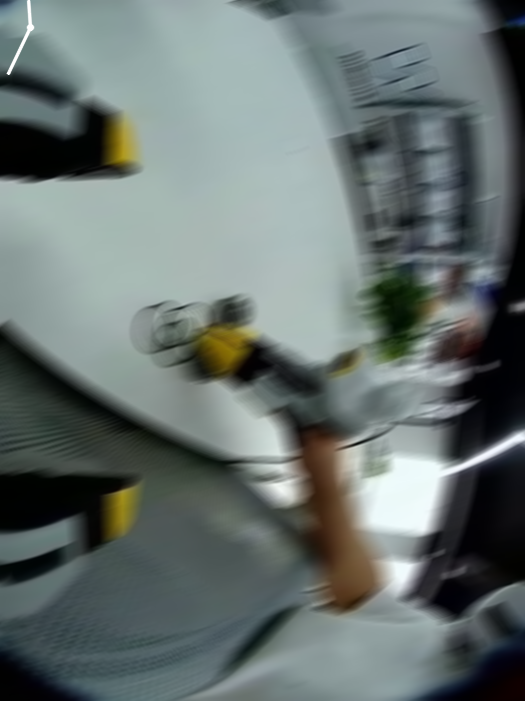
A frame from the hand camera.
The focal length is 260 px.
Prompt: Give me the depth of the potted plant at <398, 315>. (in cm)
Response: 81.5 cm

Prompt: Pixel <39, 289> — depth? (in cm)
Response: 12.6 cm

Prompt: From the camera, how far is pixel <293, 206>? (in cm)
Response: 44.8 cm

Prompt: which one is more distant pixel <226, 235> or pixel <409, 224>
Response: Pixel <409, 224>

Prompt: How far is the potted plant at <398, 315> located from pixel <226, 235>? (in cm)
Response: 73.4 cm

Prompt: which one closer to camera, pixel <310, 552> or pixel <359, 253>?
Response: Pixel <310, 552>

